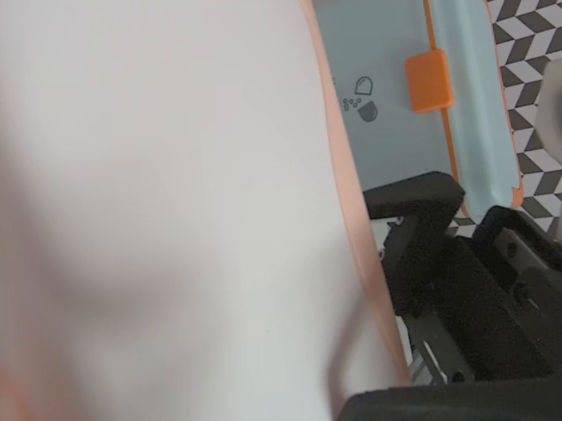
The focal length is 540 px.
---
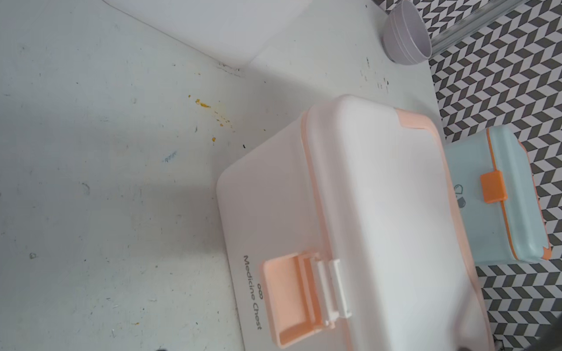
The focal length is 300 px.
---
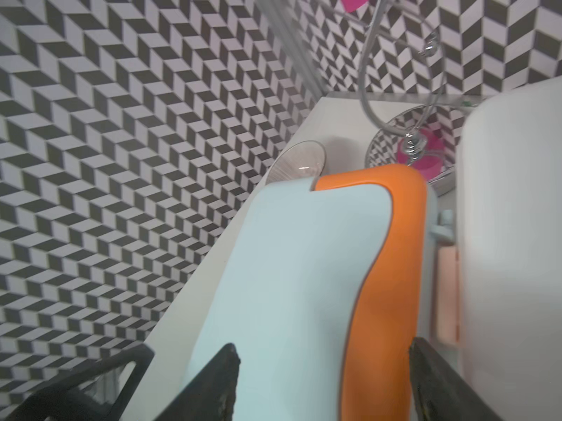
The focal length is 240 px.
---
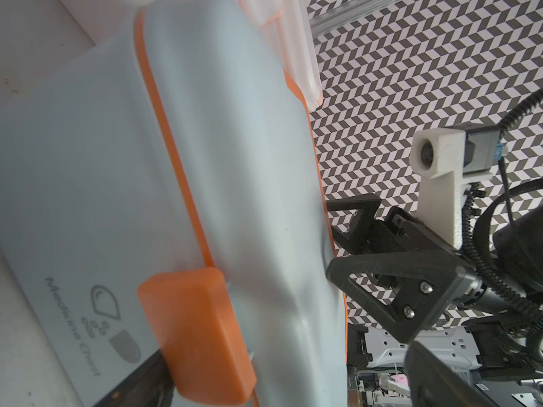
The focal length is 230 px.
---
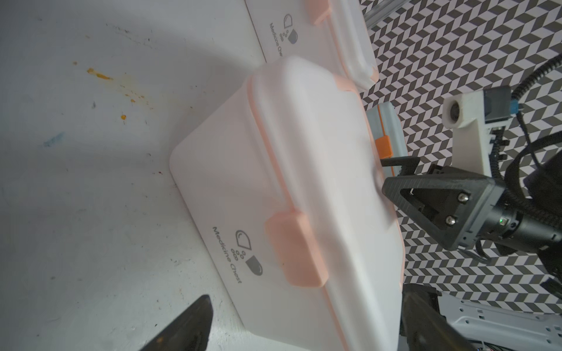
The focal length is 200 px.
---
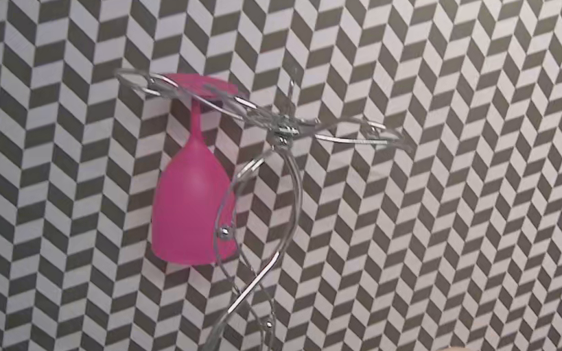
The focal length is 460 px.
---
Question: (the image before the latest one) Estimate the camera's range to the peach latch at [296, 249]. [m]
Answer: Approximately 0.124 m.

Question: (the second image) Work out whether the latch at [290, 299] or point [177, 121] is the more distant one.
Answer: Point [177, 121].

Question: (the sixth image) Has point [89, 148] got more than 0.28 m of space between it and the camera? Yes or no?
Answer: Yes.

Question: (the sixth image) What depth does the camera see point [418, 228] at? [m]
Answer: Approximately 0.584 m.

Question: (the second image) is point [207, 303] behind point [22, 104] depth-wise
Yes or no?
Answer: Yes.

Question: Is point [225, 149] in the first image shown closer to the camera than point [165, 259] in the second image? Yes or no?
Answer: Yes.

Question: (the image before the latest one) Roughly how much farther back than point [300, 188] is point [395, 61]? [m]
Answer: Approximately 0.533 m.

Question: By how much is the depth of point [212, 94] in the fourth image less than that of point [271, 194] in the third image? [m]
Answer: 0.155 m.

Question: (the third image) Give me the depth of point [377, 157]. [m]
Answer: Approximately 0.338 m.

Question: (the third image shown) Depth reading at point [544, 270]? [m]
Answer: Approximately 0.085 m.

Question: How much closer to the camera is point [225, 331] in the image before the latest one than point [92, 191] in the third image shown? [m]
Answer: 0.216 m.

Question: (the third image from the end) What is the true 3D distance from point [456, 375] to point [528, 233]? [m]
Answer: Approximately 0.174 m.

